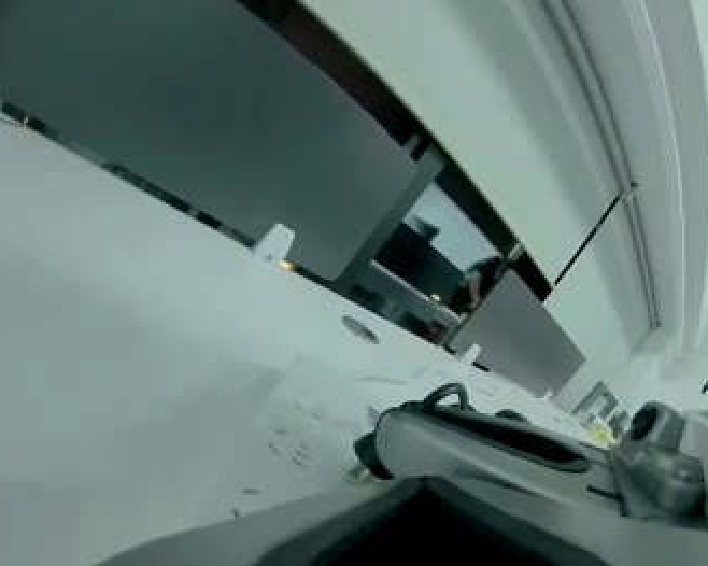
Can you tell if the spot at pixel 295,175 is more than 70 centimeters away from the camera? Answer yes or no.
No
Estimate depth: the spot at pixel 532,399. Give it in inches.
Depth: 37.2 inches.
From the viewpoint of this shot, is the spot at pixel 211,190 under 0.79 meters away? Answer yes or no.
Yes
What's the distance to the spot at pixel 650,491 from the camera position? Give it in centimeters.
It's about 6.4 centimeters away.
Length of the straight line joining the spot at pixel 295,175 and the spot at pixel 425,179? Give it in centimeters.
Around 51.3 centimeters.
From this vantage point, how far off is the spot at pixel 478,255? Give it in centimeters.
About 105.8 centimeters from the camera.
